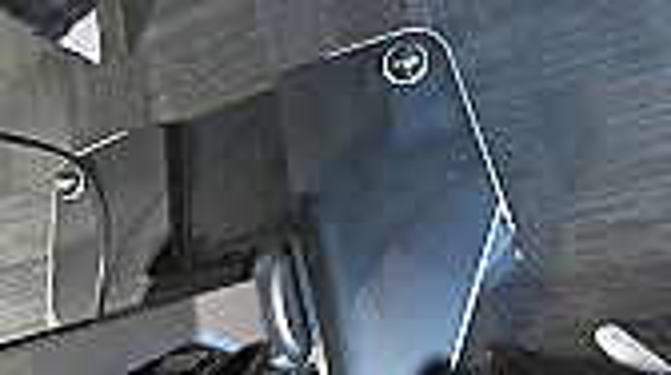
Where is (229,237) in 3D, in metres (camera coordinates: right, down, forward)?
(-0.141, 0.069, 0.511)

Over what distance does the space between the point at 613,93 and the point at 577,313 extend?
0.40 meters

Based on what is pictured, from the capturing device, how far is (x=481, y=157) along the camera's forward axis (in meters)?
0.40

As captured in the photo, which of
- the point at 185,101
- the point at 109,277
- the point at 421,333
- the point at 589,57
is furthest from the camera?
the point at 185,101

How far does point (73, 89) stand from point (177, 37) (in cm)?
33.6

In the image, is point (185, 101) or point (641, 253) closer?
point (641, 253)

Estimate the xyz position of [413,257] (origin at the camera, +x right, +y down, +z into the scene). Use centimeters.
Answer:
(10.0, 7.7, 40.0)

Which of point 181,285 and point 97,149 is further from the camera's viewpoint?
point 97,149

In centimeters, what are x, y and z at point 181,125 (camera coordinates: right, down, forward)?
(-25.0, -11.3, 60.4)

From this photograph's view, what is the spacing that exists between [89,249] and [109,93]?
51.9 cm

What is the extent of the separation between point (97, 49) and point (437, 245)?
2.922 ft

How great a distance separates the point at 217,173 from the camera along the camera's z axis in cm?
55.8

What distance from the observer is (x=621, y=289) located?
603mm

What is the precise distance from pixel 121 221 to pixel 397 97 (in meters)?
0.46

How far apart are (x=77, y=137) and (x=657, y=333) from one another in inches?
51.85

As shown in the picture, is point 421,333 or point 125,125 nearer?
point 421,333

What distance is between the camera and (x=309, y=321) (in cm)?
39.5

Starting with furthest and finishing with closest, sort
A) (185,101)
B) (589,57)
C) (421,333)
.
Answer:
(185,101)
(589,57)
(421,333)

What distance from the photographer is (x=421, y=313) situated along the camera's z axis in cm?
38.4

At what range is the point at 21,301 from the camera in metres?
0.92

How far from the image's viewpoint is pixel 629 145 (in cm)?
60.8

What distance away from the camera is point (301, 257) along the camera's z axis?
16.17 inches

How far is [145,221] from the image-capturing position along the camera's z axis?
52.9 centimetres
